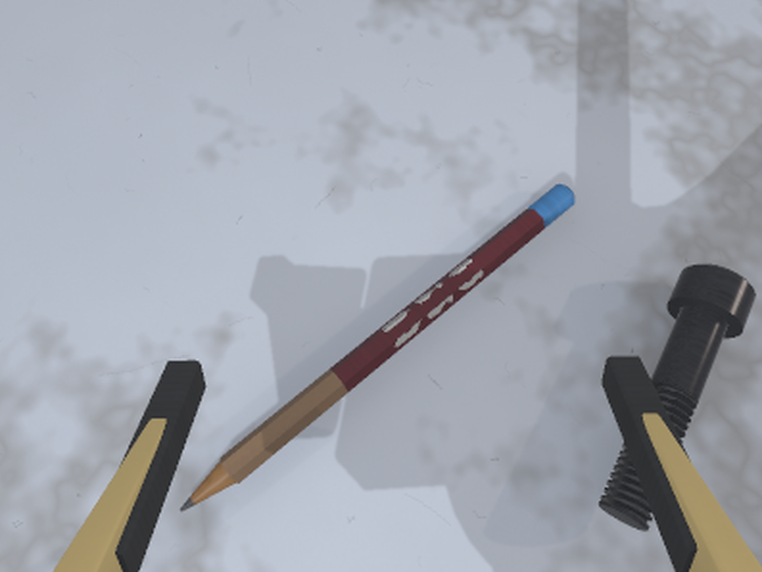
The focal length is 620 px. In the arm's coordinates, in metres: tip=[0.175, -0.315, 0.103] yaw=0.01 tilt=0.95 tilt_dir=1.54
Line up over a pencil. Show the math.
Pencil: pixel (381, 346)
Going straight down, the gripper lands at: (397, 395)
Gap right in the picture ≈ -0.005 m
Gap up in the picture ≈ 0.011 m
Picture right, in the arm's axes = (cos(yaw), sin(yaw)) = (cos(0.01), sin(0.01)) = (1.000, 0.010)
Picture up, in the arm's axes = (-sin(yaw), cos(yaw)) = (-0.010, 1.000)
Move = gap right × picture right + gap up × picture up = -0.005 × (1.000, 0.010) + 0.011 × (-0.010, 1.000) = (-0.005, 0.011) m
New position = tip + move = (0.175, -0.315) + (-0.005, 0.011) = (0.170, -0.304) m
Distance to move = √((-0.005)² + 0.011²) = 0.012 m
Lined up already (within 0.02 m)? 0.012 < 0.02, so yes
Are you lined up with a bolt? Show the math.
Bolt: pixel (684, 367)
Going straight down, the gripper lands at: (397, 395)
Gap right in the picture ≈ 0.068 m
Gap up in the picture ≈ 0.004 m
Picture right, in the arm's axes = (cos(yaw), sin(yaw)) = (cos(0.01), sin(0.01)) = (1.000, 0.010)
Picture up, in the arm's axes = (-sin(yaw), cos(yaw)) = (-0.010, 1.000)
Move = gap right × picture right + gap up × picture up = 0.068 × (1.000, 0.010) + 0.004 × (-0.010, 1.000) = (0.068, 0.005) m
New position = tip + move = (0.175, -0.315) + (0.068, 0.005) = (0.243, -0.310) m
Distance to move = √(0.068² + 0.005²) = 0.068 m
Lined up (within 0.02 m)? 0.068 ≥ 0.02, so no
